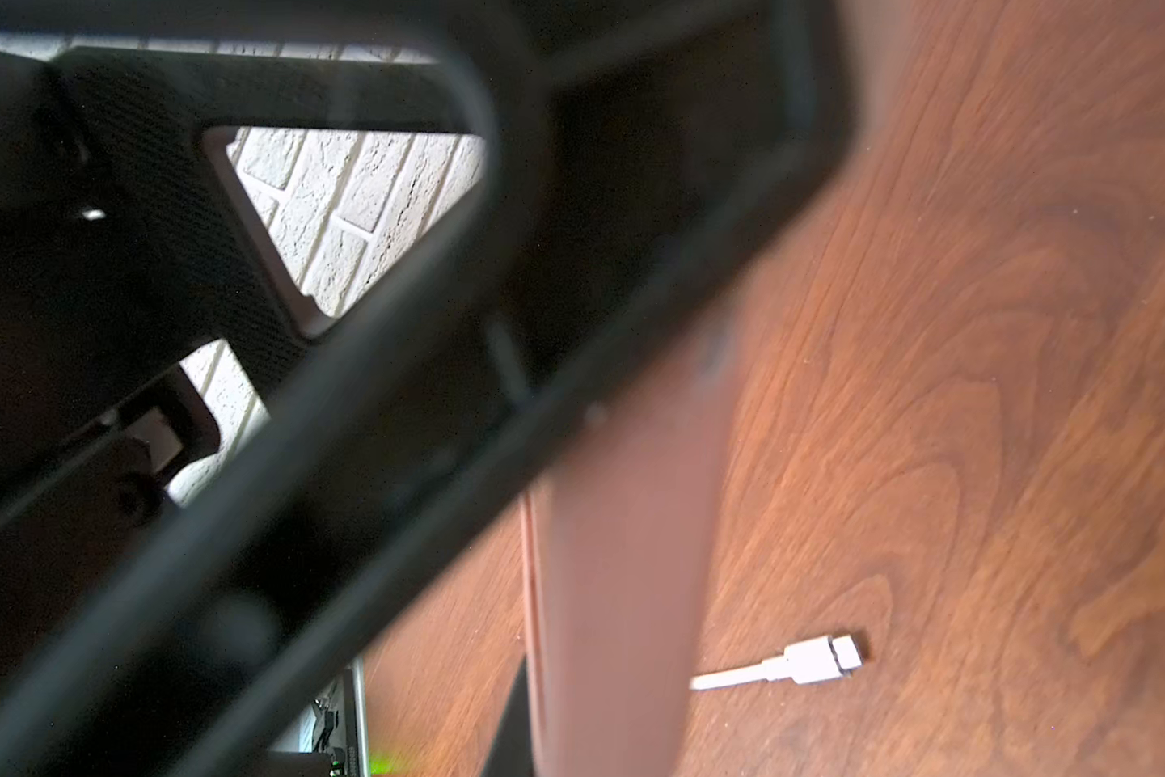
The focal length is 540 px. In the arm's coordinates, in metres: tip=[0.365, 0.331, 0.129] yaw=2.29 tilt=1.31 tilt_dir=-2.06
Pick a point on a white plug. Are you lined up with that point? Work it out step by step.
White plug: at (820, 658)
Going straight down, the gripper lands at: (902, 740)
Gap right in the image ≈ -0.016 m
Gap up in the image ≈ 0.022 m
Image right, in the arm's axes = (cos(yaw), sin(yaw)) = (cos(2.29), sin(2.29)) = (-0.659, 0.752)
Image up, in the arm's axes = (-sin(yaw), cos(yaw)) = (-0.752, -0.659)
Move = gap right × image right + gap up × image up = -0.016 × (-0.659, 0.752) + 0.022 × (-0.752, -0.659) = (-0.006, -0.027) m
New position = tip + move = (0.365, 0.331) + (-0.006, -0.027) = (0.359, 0.304) m
Length of the move = √((-0.006)² + (-0.027)²) = 0.028 m
Lined up (within 0.02 m)? 0.028 ≥ 0.02, so no
